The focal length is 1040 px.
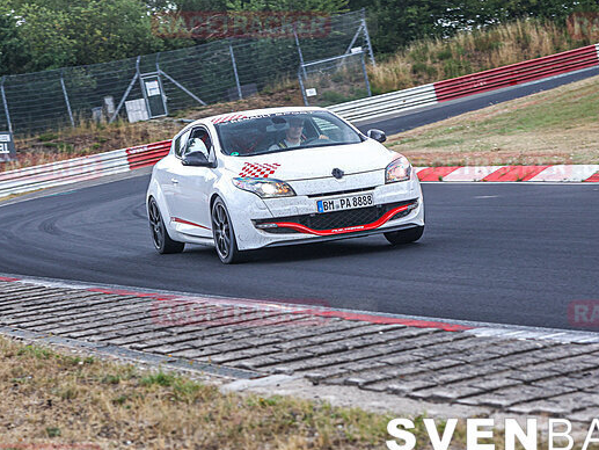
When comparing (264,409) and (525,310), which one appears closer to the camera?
(264,409)

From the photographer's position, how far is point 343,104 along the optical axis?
38960 mm

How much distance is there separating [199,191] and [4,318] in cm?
338

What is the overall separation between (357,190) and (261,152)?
137 centimetres

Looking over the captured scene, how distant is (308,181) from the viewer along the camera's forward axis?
1027 centimetres

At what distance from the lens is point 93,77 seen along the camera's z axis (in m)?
38.2

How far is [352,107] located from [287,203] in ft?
95.1

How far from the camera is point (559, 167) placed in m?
16.3

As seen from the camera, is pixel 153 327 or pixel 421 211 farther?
pixel 421 211

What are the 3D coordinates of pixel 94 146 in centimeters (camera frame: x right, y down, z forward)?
(-740, -282, 3731)

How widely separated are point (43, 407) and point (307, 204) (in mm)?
5301

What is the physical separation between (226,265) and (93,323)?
10.3 feet

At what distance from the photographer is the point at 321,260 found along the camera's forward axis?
34.0 feet

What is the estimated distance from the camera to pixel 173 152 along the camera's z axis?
519 inches

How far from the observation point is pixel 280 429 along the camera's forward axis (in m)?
4.40

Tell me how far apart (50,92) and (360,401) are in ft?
111

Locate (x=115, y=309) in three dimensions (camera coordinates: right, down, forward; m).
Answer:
(-1.50, 0.68, 8.43)

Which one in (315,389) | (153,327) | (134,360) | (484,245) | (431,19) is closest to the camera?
(315,389)

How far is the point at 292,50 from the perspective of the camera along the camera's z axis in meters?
40.7

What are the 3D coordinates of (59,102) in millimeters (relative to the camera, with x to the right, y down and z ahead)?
(-8657, -4410, 37228)

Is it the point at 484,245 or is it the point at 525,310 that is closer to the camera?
the point at 525,310

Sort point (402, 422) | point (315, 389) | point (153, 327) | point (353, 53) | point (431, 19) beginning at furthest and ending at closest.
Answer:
point (431, 19)
point (353, 53)
point (153, 327)
point (315, 389)
point (402, 422)

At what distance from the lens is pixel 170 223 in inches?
487
